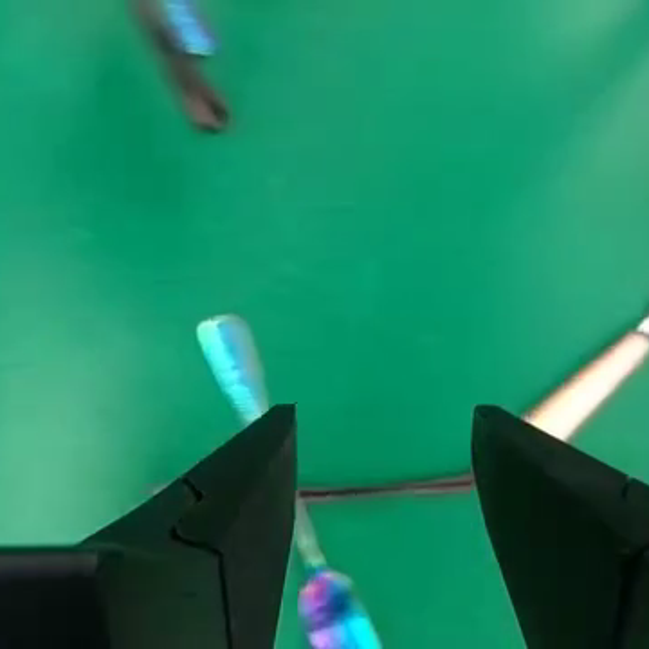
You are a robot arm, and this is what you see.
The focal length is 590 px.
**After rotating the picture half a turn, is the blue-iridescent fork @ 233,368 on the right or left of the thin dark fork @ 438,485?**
right

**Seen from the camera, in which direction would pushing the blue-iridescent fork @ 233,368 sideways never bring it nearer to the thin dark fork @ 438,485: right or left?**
left

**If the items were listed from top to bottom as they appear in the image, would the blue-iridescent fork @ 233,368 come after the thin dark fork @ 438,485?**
no

